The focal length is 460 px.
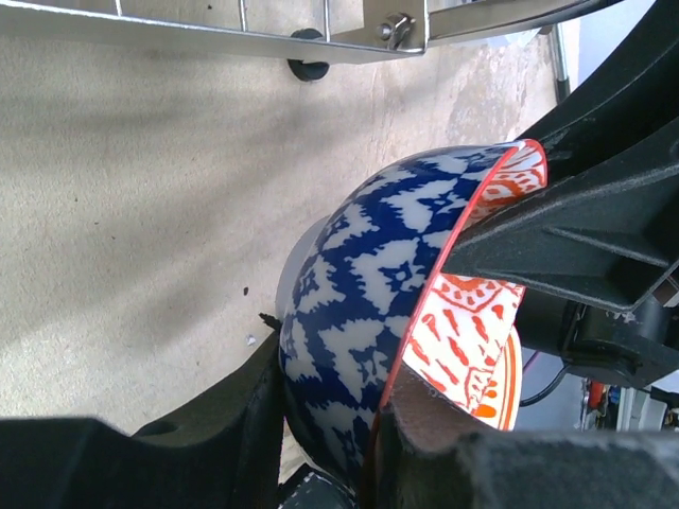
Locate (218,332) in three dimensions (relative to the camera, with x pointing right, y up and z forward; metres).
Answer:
(-0.056, -0.036, 0.213)

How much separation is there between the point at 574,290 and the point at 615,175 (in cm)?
4.8

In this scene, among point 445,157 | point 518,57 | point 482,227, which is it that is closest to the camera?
point 445,157

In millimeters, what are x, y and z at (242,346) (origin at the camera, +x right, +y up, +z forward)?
(-47, -45, 225)

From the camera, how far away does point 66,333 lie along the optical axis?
16.4 centimetres

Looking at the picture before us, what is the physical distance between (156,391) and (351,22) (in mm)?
218

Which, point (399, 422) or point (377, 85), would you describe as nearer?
point (399, 422)

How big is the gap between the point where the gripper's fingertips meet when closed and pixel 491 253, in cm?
5.9

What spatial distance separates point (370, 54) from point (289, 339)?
0.118 meters

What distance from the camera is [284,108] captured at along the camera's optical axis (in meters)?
0.221

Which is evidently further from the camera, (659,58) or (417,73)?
(417,73)

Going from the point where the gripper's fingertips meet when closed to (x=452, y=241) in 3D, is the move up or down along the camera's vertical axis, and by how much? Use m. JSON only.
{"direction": "up", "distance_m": 0.029}

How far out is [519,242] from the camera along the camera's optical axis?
0.148 meters

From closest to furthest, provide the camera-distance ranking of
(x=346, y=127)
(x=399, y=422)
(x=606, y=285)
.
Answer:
(x=399, y=422)
(x=606, y=285)
(x=346, y=127)

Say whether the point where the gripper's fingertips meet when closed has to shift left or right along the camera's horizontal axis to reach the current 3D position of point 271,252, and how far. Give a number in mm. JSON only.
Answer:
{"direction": "left", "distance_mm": 32}

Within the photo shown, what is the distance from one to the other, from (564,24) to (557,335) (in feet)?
1.079

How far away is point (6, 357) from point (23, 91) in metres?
0.086

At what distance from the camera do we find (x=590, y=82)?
0.524ft

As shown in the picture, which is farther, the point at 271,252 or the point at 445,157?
the point at 271,252

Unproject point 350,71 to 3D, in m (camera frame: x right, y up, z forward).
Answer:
(0.006, 0.100, 0.251)

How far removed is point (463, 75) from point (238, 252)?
231 mm

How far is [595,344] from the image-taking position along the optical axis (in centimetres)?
35.1

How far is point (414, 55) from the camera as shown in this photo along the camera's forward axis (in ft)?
0.566

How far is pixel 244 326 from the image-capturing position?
0.733 ft

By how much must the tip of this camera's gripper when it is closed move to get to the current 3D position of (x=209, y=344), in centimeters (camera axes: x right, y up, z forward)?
(-5.7, -1.5, 6.2)

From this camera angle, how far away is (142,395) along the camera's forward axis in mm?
94

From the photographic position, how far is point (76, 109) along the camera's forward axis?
156mm
